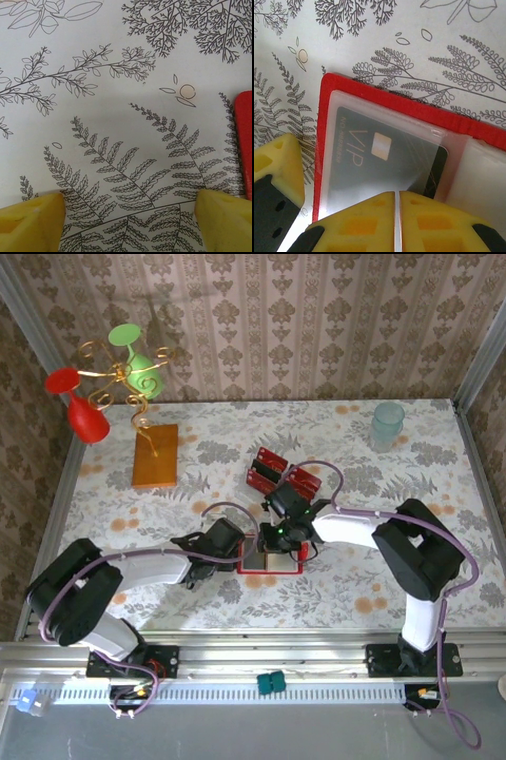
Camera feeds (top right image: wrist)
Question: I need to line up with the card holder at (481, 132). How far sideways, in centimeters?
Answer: Right by 3.0 centimeters

